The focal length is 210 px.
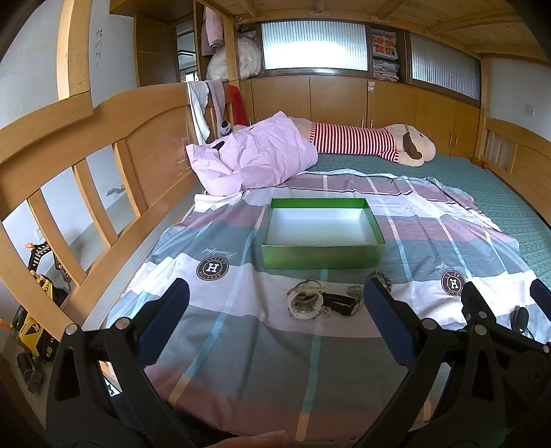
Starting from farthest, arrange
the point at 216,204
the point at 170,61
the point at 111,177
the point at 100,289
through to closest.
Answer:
the point at 170,61
the point at 111,177
the point at 216,204
the point at 100,289

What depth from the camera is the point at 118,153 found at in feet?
1.379

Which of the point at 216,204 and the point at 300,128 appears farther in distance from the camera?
the point at 300,128

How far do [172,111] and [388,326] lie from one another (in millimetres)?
815

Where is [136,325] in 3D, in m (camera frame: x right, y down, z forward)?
(-0.056, 0.043, 0.063)

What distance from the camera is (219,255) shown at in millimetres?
530

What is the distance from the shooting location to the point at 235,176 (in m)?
0.728

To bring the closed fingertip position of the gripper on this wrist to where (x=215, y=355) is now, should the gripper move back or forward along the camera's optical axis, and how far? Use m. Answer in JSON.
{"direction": "forward", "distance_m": 0.178}

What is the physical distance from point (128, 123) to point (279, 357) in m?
0.649

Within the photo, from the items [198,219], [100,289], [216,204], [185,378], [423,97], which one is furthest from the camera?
[423,97]

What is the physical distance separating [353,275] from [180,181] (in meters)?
0.655

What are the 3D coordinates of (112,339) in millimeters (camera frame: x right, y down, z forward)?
(-61, 45, 51)

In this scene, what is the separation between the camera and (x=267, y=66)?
46.52 inches

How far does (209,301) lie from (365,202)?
1.585ft

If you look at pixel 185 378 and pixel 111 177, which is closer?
pixel 185 378

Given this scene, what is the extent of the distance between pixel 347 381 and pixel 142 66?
262.1cm

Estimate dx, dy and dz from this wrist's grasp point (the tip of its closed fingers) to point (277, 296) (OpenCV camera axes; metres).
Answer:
(0.003, 0.126, 0.291)

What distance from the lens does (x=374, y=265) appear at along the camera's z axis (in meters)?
0.454

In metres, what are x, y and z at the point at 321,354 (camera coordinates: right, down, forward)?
(0.079, 0.233, 0.305)

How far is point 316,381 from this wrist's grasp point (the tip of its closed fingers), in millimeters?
271

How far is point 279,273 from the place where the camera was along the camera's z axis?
0.473m

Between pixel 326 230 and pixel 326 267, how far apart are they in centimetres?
14.7

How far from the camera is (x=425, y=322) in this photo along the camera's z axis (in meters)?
0.063

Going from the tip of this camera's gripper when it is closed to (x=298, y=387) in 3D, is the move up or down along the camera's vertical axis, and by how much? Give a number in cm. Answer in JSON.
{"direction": "down", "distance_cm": 23.2}

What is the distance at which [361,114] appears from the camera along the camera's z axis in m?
1.211

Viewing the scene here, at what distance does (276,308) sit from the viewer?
1.294 ft

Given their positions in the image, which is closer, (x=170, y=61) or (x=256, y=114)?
(x=256, y=114)
